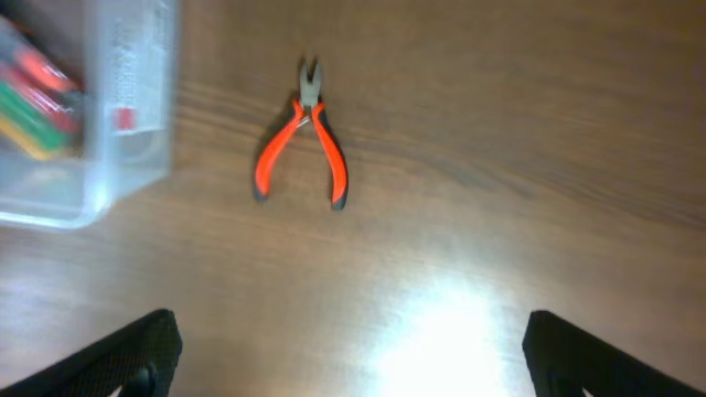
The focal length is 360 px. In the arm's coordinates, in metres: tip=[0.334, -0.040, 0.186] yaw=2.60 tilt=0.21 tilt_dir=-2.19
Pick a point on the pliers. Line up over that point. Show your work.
Pliers: pixel (310, 100)
Where the gripper would land: (346, 190)
Error right in the picture ≈ -0.027 m
Error up in the picture ≈ 0.066 m
Picture right, in the arm's axes = (cos(yaw), sin(yaw)) = (cos(2.60), sin(2.60)) = (-0.857, 0.516)
Picture up, in the arm's axes = (-sin(yaw), cos(yaw)) = (-0.516, -0.857)
Move = error right × picture right + error up × picture up = -0.027 × (-0.857, 0.516) + 0.066 × (-0.516, -0.857) = (-0.011, -0.070) m
Target = tip + move = (0.334, -0.040) + (-0.011, -0.070) = (0.323, -0.110) m
Length of the move = √((-0.011)² + (-0.070)²) = 0.071 m
Lined up already (within 0.02 m)? 0.071 ≥ 0.02, so no
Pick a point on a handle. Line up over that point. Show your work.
Handle: pixel (332, 149)
Where the gripper would land: (346, 190)
Error right in the picture ≈ -0.011 m
Error up in the picture ≈ 0.031 m
Picture right, in the arm's axes = (cos(yaw), sin(yaw)) = (cos(2.60), sin(2.60)) = (-0.857, 0.516)
Picture up, in the arm's axes = (-sin(yaw), cos(yaw)) = (-0.516, -0.857)
Move = error right × picture right + error up × picture up = -0.011 × (-0.857, 0.516) + 0.031 × (-0.516, -0.857) = (-0.007, -0.032) m
Target = tip + move = (0.334, -0.040) + (-0.007, -0.032) = (0.327, -0.072) m
Length of the move = √((-0.007)² + (-0.032)²) = 0.033 m
Lined up already (within 0.02 m)? 0.033 ≥ 0.02, so no
